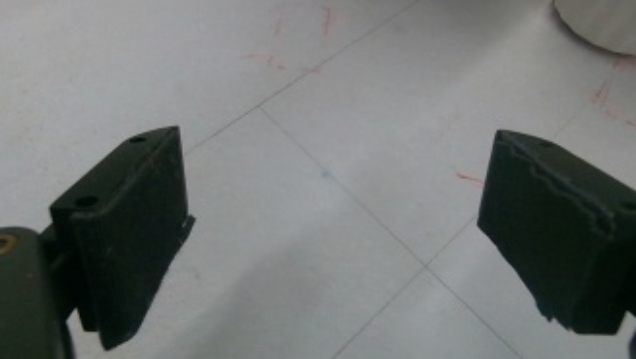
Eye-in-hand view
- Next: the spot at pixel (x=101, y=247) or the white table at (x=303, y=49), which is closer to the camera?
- The spot at pixel (x=101, y=247).
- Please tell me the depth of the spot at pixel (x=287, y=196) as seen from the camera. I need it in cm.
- 15.7 centimeters.
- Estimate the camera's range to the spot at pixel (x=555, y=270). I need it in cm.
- 8.0 centimeters.
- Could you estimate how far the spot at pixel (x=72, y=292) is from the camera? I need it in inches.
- 2.9 inches.
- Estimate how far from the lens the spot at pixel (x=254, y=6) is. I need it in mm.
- 206 millimeters.
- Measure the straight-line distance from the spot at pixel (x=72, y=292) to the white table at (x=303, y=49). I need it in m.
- 0.149 meters.
